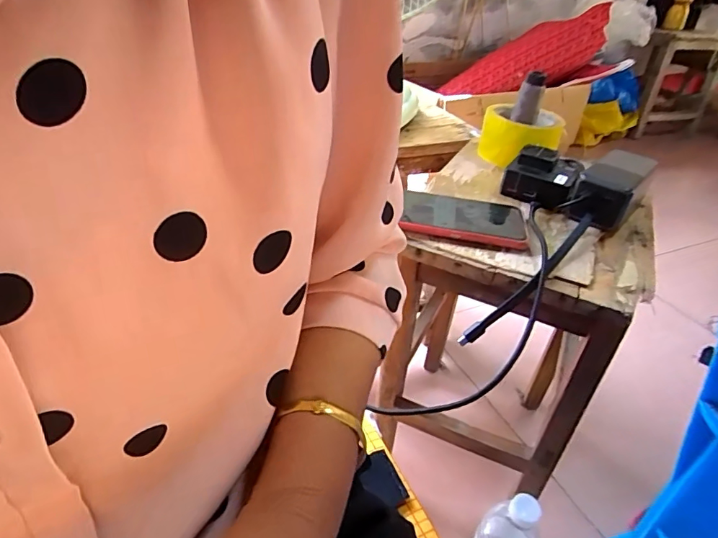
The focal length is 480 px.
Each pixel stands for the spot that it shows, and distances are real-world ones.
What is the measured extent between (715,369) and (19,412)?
0.281 meters

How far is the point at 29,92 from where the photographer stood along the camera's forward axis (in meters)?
0.123

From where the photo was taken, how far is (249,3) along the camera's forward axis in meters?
0.145

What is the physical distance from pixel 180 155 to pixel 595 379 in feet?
1.415

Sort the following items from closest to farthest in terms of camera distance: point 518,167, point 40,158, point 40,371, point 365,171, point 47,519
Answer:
point 40,158 < point 40,371 < point 47,519 < point 365,171 < point 518,167

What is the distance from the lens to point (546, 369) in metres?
0.821

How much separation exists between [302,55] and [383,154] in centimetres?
8.0

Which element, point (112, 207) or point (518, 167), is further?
point (518, 167)

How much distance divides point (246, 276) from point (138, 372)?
0.176 feet

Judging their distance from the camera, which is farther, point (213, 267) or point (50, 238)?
point (213, 267)

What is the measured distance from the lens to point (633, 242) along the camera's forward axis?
1.613ft

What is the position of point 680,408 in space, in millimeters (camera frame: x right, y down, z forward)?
(678, 292, 1029)

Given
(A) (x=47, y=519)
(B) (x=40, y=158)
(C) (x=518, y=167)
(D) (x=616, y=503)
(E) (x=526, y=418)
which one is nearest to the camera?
(B) (x=40, y=158)

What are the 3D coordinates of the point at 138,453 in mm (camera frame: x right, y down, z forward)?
(-94, 78, 202)

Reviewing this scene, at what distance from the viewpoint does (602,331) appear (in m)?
0.416

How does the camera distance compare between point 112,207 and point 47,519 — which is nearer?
point 112,207

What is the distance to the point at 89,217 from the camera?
0.466ft

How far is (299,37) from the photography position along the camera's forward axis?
0.158m

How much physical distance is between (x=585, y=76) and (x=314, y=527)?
211.7 cm

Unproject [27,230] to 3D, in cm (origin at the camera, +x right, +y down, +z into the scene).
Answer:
(-9.4, -1.1, 13.4)

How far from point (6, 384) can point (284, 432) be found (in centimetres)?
12.0

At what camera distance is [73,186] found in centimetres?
13.6

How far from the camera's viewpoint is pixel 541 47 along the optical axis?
1.766 metres
